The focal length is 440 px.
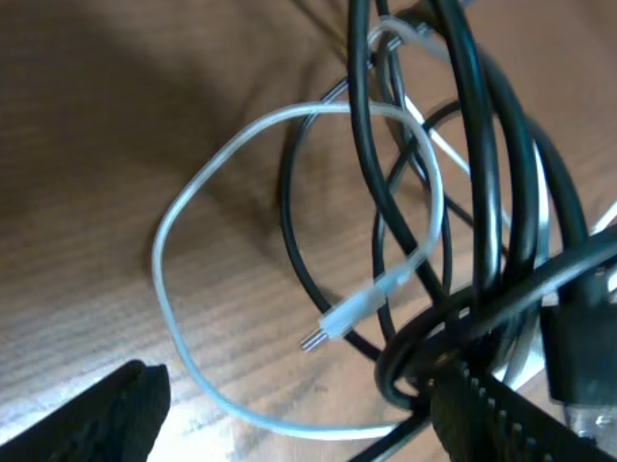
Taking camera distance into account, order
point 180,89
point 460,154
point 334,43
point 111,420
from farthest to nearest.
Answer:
point 460,154, point 334,43, point 180,89, point 111,420

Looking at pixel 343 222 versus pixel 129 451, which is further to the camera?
pixel 343 222

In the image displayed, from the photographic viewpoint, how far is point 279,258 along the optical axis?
0.615ft

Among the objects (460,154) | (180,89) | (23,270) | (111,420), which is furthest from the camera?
(460,154)

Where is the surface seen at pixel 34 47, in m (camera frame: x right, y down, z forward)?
(-0.089, -0.059, 0.140)

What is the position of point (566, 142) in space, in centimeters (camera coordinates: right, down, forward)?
(18.4, -6.3, 31.5)

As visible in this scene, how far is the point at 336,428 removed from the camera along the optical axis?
7.93 inches

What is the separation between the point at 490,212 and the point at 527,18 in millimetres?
270

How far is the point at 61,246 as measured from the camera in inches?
5.63

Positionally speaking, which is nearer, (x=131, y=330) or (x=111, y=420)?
(x=111, y=420)

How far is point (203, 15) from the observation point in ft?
0.560

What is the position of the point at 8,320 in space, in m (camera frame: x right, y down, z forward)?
(-0.094, 0.028, 0.135)

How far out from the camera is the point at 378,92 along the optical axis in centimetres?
21.8

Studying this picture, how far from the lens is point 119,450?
0.267ft

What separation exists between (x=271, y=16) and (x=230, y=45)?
25 mm

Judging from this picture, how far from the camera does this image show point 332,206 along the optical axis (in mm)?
203

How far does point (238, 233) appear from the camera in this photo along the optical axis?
177mm

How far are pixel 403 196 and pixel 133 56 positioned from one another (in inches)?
5.53

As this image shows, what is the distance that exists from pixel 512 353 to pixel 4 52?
0.166 meters

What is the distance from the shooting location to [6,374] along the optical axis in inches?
5.27

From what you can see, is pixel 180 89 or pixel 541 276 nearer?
pixel 541 276

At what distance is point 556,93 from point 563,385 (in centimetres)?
29.2

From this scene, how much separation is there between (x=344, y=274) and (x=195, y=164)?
0.278ft
